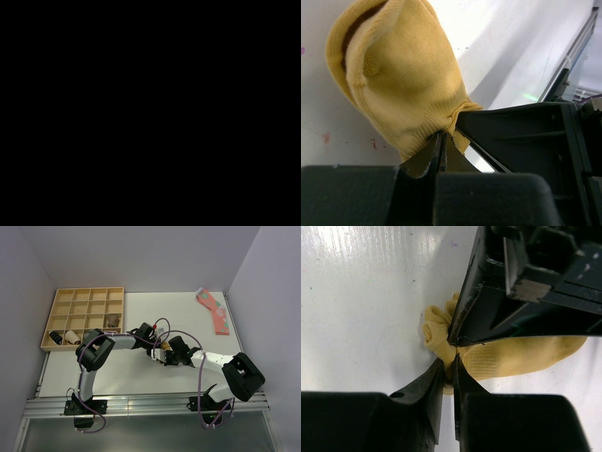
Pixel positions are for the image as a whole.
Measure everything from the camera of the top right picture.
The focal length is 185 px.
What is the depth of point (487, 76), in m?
0.18
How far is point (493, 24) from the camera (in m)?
0.16
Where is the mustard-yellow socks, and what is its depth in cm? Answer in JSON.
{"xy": [400, 80], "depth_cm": 10.3}
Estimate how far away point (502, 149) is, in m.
0.13
